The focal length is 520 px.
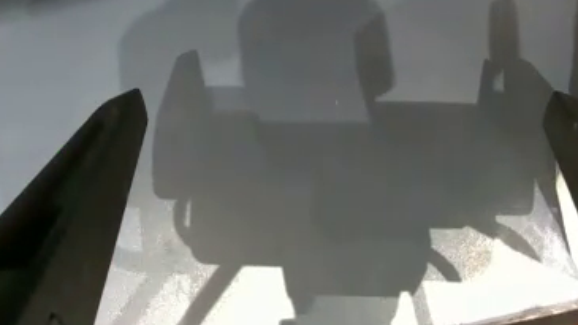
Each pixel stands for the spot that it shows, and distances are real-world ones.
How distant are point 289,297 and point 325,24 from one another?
0.288 ft

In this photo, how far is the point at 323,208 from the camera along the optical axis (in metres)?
0.168

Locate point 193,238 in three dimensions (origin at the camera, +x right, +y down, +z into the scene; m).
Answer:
(-0.030, 0.024, 0.171)

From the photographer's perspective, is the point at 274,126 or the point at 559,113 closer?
the point at 559,113

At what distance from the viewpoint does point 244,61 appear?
170 millimetres

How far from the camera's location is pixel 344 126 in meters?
0.167

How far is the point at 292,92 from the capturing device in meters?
0.169

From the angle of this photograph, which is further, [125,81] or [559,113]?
[125,81]

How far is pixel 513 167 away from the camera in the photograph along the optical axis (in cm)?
16.3

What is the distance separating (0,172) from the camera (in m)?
0.177

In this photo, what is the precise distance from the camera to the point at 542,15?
16.2cm

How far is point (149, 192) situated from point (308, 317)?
0.211 feet

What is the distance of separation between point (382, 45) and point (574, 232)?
8.2 centimetres

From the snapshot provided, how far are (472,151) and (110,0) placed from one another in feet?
0.421

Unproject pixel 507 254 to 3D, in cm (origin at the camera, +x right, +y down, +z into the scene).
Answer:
(6.8, 2.8, 16.2)

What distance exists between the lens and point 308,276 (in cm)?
16.8

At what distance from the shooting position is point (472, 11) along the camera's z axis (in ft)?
0.536

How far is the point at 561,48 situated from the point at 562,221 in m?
0.055

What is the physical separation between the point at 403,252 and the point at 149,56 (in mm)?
104

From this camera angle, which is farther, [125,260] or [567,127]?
[125,260]

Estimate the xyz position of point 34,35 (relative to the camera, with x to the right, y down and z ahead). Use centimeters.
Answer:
(-8.5, -4.3, 17.6)
